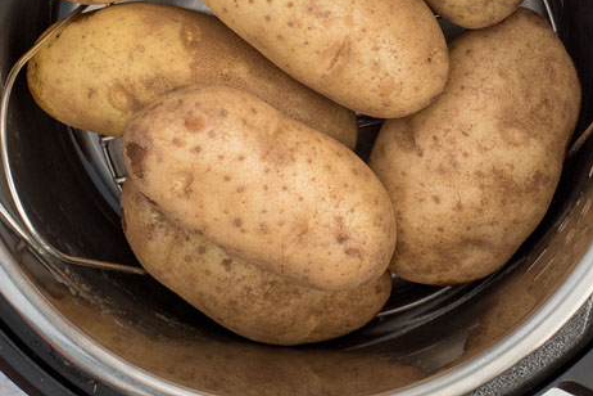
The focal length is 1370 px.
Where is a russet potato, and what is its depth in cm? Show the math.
Position in the image: (161, 63)
Endpoints: (35, 55), (353, 115)
Size in pixels = sqrt((353 - 35)^2 + (115 - 55)^2) = 324 px
Actual size ≈ 11.3 cm
Distance = focal length * actual size / size in pixels = 1370 * 11.3 / 324 = 47.8 cm
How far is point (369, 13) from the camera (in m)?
0.462
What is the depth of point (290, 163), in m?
0.447
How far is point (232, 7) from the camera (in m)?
0.463
